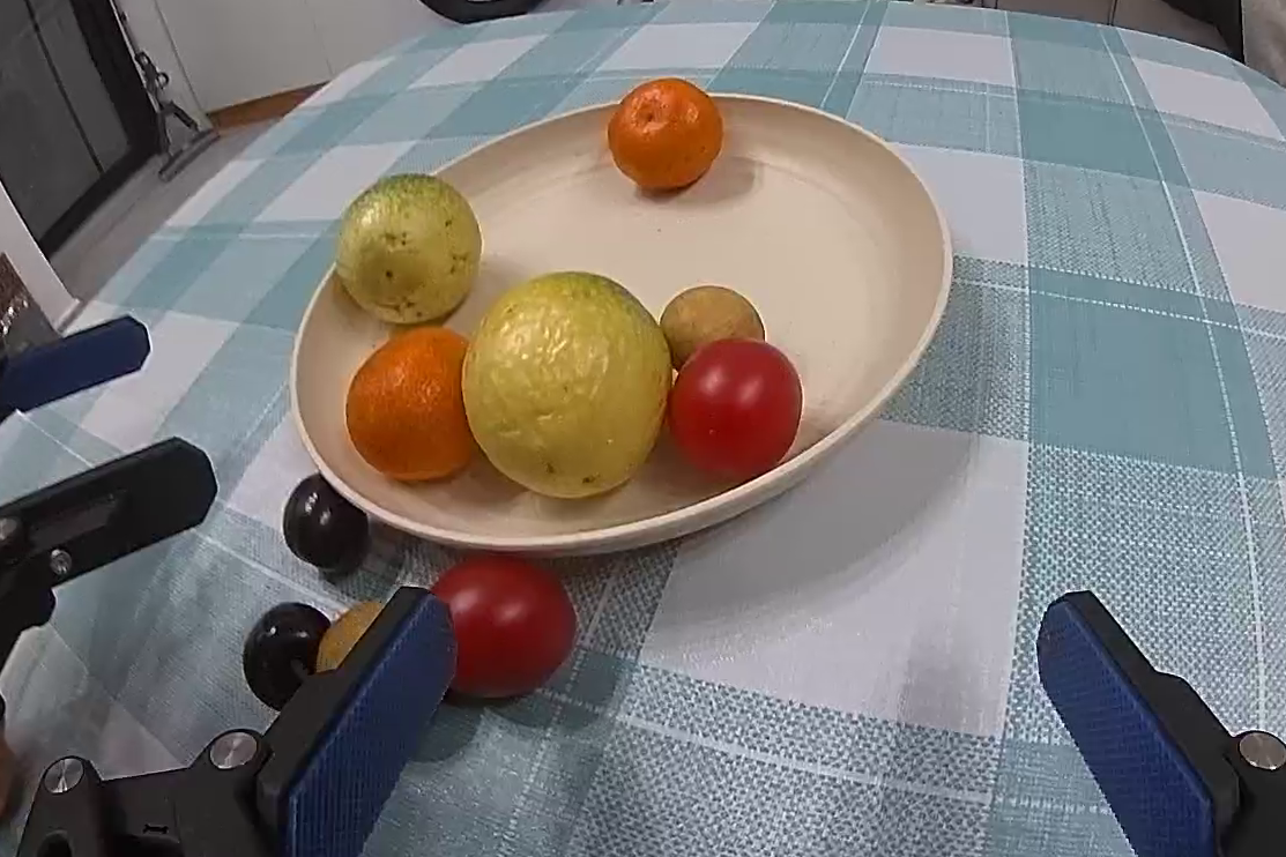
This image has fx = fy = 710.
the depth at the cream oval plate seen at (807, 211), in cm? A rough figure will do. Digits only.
24
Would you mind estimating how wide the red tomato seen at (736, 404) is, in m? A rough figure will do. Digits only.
0.03
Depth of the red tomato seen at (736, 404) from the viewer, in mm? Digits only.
153
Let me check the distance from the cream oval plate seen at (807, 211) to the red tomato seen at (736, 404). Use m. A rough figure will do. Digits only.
0.11
